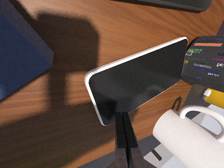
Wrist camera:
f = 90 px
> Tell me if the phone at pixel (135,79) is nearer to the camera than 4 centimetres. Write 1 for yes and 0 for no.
0
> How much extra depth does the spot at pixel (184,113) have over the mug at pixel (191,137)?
About 2.6 centimetres.
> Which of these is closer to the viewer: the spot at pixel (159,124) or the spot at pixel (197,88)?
The closer one is the spot at pixel (159,124).
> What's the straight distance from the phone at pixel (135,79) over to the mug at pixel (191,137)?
roughly 13.9 centimetres
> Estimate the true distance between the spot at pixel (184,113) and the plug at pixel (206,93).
I'd say 15.6 centimetres.
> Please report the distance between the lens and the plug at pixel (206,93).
Depth: 26.1 centimetres.
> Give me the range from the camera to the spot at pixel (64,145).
It's 10.2 centimetres away.
